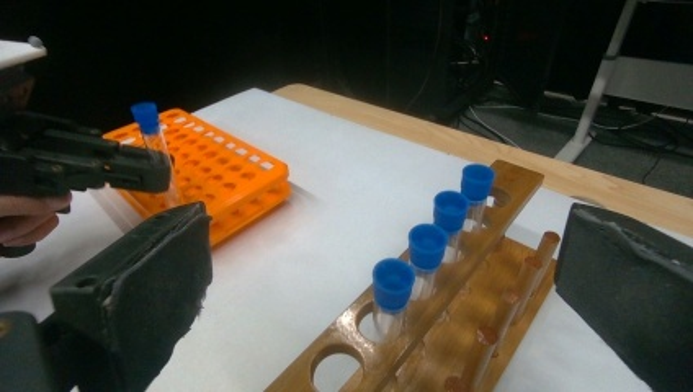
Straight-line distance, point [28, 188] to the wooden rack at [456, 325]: 0.293 meters.
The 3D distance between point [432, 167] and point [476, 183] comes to 0.235 meters.
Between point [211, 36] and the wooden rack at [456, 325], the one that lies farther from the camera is point [211, 36].
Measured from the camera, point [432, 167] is 0.414 meters away.
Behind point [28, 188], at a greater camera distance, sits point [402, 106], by 1.427 meters.
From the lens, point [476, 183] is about 0.183 meters away.
